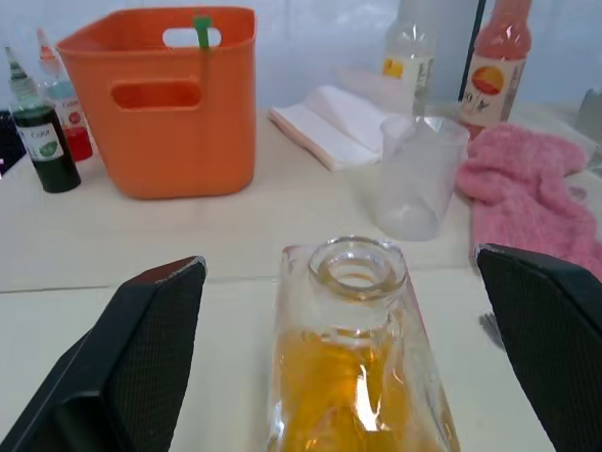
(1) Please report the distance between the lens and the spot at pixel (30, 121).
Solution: 0.385 meters
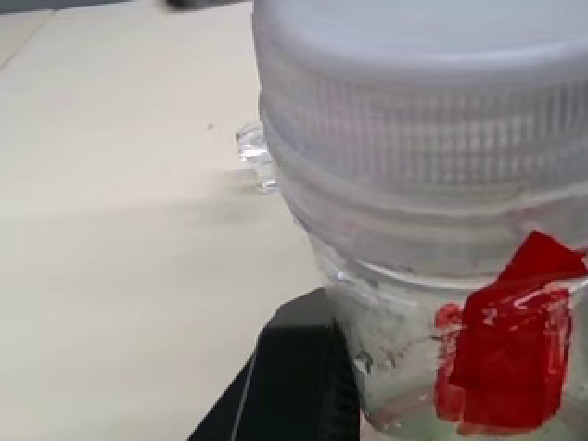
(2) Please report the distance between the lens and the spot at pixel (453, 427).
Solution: 0.073 meters
